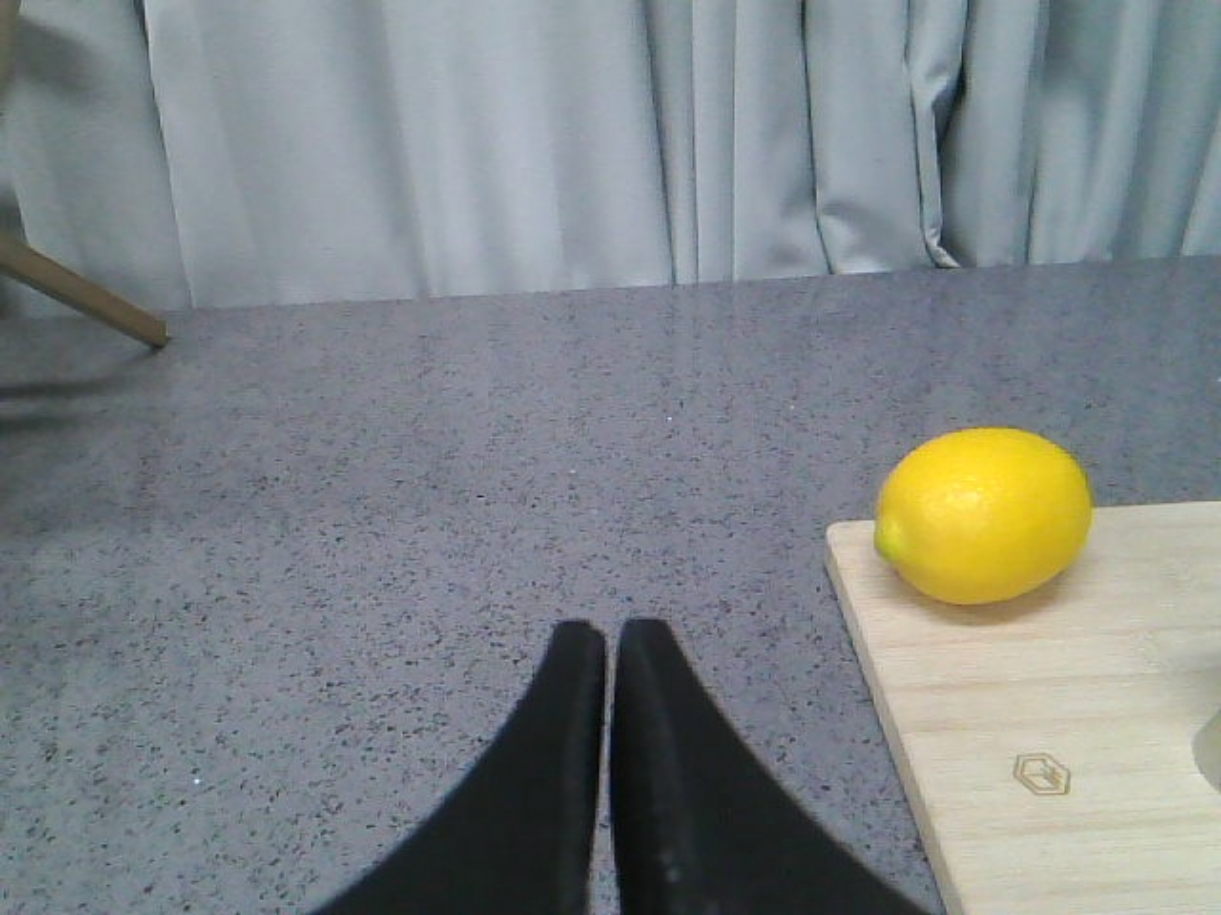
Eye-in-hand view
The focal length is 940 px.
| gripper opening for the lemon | 0.08 meters |
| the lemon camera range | 0.34 meters |
